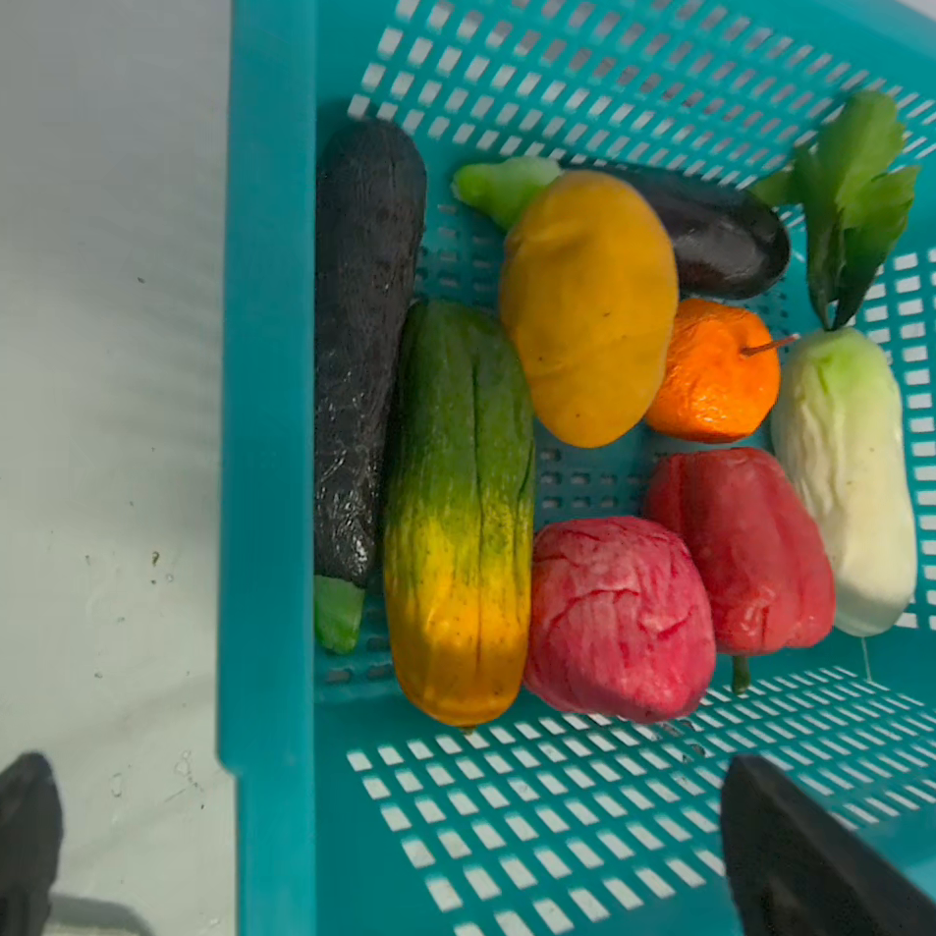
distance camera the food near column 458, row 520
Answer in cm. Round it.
20
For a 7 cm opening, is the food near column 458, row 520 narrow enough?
yes
